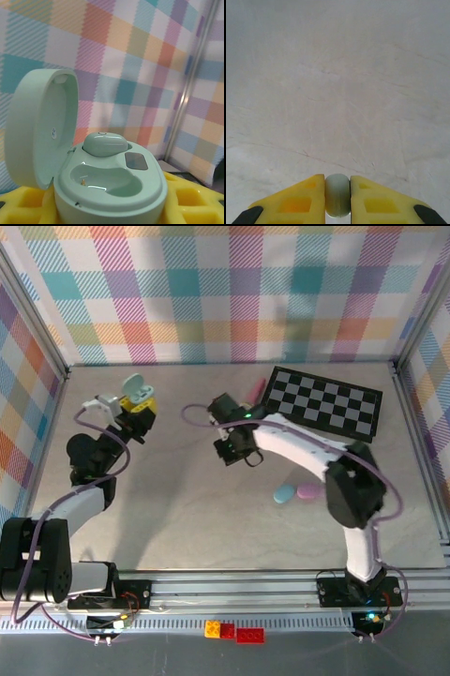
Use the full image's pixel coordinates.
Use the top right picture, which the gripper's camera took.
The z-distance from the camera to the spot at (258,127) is 18.1 centimetres.
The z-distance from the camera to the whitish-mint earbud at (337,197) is 7.7 centimetres.
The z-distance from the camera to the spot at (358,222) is 5.5 centimetres.
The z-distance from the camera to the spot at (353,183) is 8.0 centimetres.
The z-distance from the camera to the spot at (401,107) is 17.5 centimetres.
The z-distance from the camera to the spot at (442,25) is 16.7 centimetres.
